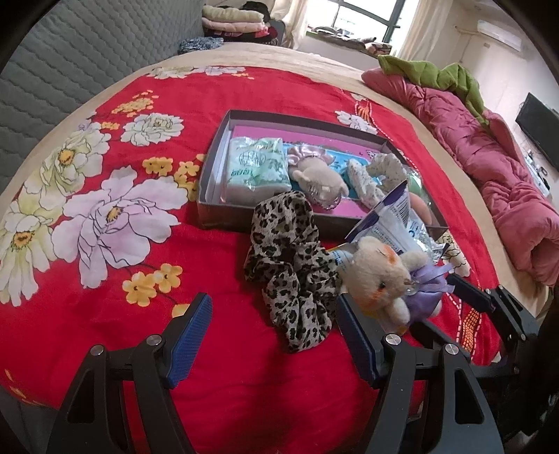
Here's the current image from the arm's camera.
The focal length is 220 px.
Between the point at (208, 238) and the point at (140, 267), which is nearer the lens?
The point at (140, 267).
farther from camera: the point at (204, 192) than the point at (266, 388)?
Yes.
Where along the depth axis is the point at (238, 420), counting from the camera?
11.1 centimetres.
